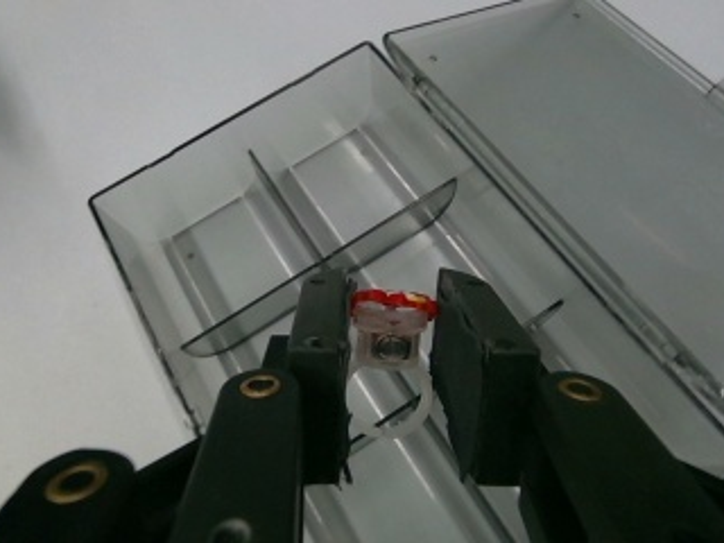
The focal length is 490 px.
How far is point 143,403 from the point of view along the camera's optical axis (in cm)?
19.2

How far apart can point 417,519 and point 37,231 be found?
0.690 feet

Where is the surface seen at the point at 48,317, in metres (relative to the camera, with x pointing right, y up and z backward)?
(-0.138, -0.020, -0.209)

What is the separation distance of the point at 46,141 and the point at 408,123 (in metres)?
0.186

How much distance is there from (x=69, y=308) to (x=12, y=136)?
11.2cm

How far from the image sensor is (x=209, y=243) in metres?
0.214

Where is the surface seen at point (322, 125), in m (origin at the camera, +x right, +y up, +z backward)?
(-0.017, 0.064, -0.215)

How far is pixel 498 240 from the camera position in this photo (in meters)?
0.200

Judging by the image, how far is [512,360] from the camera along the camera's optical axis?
6.7 centimetres

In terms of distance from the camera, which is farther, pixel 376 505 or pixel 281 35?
pixel 281 35

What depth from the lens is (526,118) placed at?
223 millimetres

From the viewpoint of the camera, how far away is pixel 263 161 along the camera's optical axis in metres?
0.211

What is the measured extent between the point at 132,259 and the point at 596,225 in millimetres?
185

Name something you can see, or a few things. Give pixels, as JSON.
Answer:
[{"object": "red-topped ring", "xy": [390, 329]}]

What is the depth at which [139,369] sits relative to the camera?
0.197 metres

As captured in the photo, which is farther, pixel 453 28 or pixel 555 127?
pixel 453 28

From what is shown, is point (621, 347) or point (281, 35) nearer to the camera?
point (621, 347)

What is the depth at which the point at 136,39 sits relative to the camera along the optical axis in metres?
0.268
